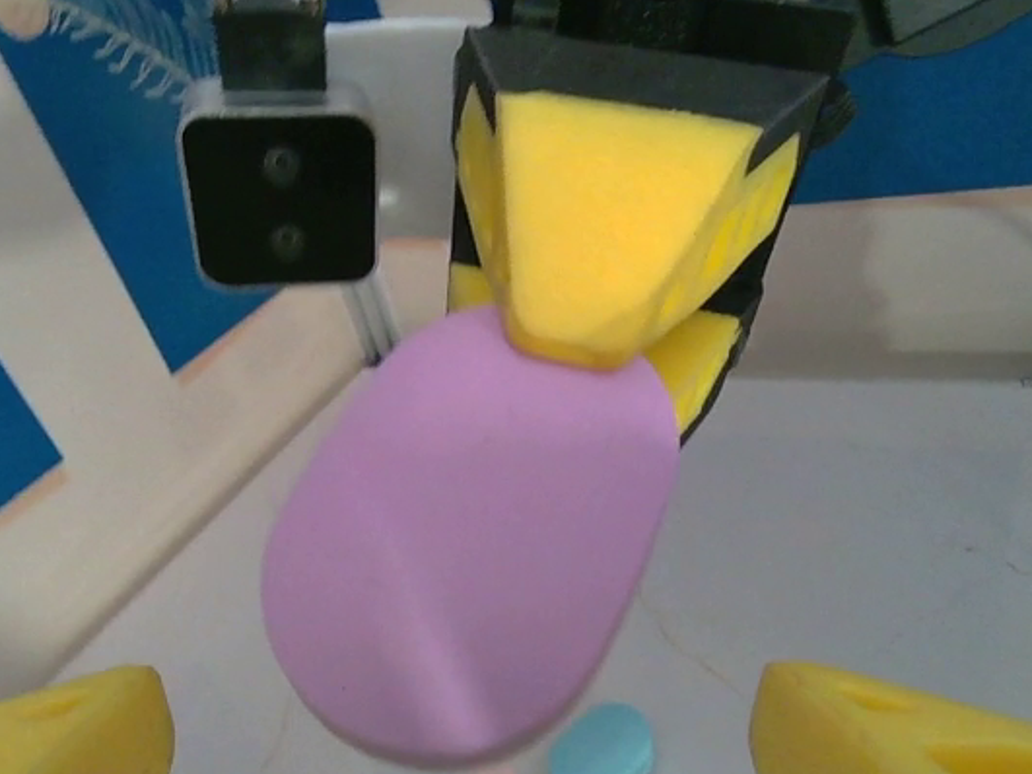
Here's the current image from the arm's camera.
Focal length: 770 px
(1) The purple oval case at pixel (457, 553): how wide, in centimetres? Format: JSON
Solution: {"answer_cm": 3.9}
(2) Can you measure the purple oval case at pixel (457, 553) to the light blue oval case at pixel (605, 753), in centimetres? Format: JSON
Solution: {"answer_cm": 35.4}
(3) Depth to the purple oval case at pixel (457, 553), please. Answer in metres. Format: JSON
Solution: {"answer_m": 0.081}
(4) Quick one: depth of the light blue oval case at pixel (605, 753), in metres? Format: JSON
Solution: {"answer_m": 0.389}
